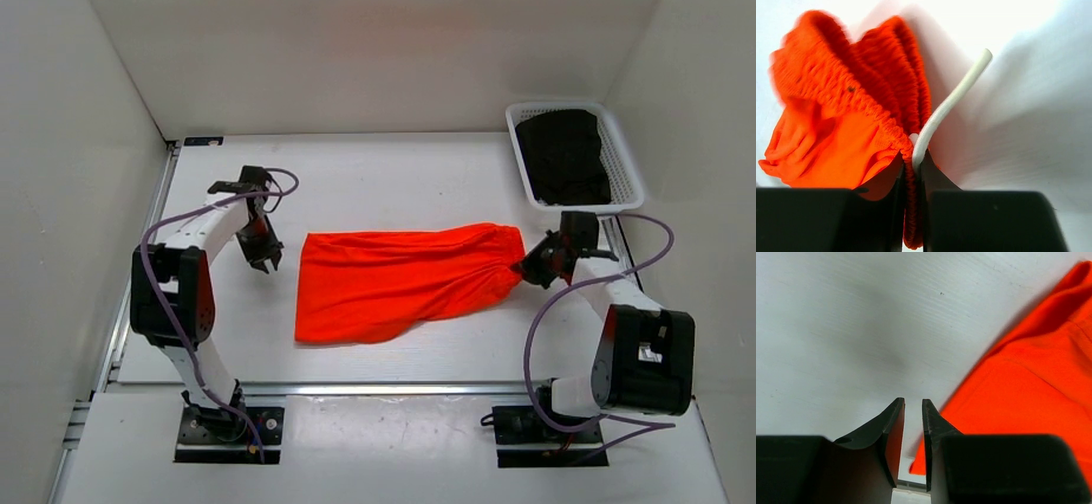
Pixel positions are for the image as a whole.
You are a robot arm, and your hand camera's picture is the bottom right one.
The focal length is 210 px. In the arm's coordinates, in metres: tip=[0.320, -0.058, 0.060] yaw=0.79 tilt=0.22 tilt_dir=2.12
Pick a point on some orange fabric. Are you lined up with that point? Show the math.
Orange fabric: at (1028, 388)
Going straight down, the gripper lands at: (911, 363)
Gap right in the picture ≈ 0.116 m
Gap up in the picture ≈ -0.029 m
Picture right, in the arm's axes = (cos(yaw), sin(yaw)) = (cos(0.79), sin(0.79)) = (0.704, 0.710)
Picture up, in the arm's axes = (-sin(yaw), cos(yaw)) = (-0.710, 0.704)
Move = gap right * picture right + gap up * picture up = 0.116 * (0.704, 0.710) + (-0.029) * (-0.710, 0.704) = (0.102, 0.062) m
New position = tip + move = (0.320, -0.058) + (0.102, 0.062) = (0.422, 0.004) m
Length of the move = sqrt(0.102^2 + 0.062^2) = 0.119 m
Lined up (within 0.02 m)? 0.119 >= 0.02, so no
